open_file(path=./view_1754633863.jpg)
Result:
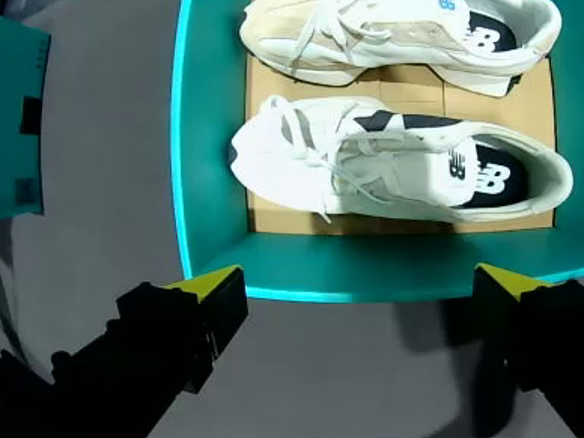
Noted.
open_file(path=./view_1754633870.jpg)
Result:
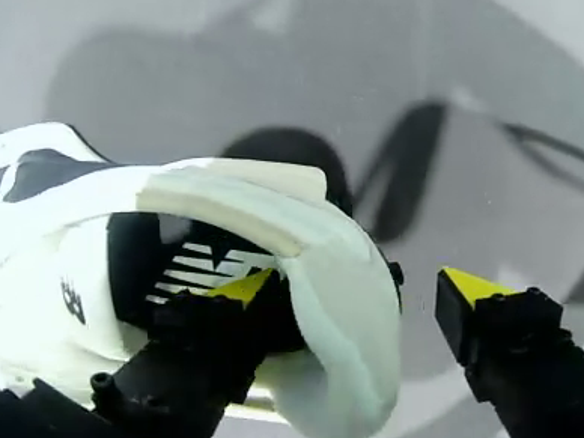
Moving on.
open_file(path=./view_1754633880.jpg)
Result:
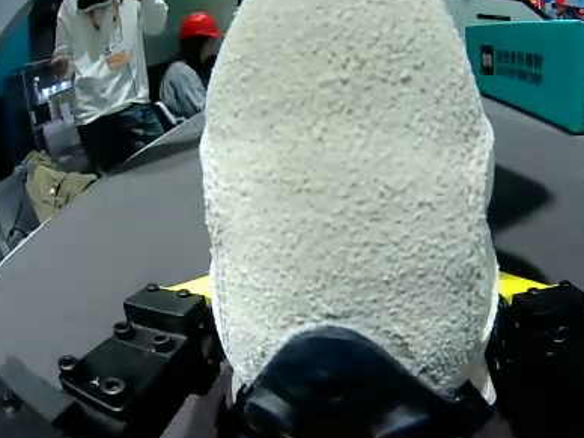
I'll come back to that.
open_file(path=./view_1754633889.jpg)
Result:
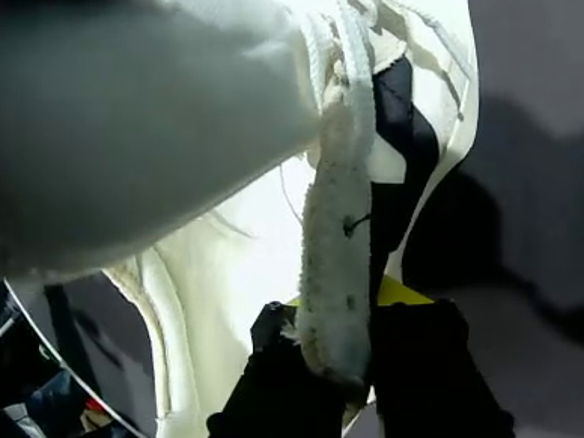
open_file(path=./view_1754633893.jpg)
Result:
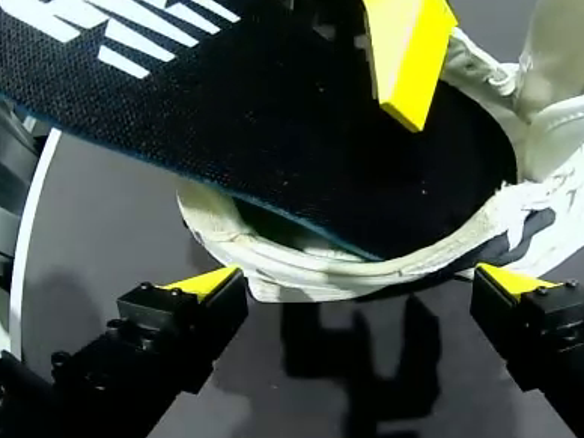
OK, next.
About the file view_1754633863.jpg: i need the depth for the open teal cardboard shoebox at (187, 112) 8.3 inches
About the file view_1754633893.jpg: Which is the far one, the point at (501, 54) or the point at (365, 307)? The point at (501, 54)
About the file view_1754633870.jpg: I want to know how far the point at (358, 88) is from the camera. 6.2 inches
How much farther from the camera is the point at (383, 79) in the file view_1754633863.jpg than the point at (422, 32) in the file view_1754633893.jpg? 9.0 inches
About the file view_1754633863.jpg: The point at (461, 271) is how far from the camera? 8.3 inches
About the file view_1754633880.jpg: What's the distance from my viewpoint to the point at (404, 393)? 2.0 inches
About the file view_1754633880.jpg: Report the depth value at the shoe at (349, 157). 2.2 inches
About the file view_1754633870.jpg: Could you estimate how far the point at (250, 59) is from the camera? 6.0 inches
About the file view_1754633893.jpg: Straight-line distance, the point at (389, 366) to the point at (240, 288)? 4.4 inches
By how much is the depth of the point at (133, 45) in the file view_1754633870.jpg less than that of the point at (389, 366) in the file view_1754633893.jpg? 1.0 inches
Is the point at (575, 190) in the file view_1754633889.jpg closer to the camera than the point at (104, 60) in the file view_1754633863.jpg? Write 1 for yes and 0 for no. 1
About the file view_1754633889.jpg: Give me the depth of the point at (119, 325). 11.5 inches
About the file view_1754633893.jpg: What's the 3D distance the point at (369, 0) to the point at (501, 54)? 10.1 inches
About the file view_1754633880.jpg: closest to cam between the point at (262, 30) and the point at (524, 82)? The point at (262, 30)
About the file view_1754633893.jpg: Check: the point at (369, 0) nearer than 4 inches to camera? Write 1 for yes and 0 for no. 1
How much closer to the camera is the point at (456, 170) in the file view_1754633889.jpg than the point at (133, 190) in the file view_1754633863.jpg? 8.8 inches
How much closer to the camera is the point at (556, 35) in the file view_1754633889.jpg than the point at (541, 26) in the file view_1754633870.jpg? 1.2 inches
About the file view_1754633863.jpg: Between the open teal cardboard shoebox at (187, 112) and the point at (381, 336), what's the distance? 12.3 inches
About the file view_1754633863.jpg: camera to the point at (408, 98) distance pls 11.4 inches
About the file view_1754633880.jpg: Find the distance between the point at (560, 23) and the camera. 8.7 inches
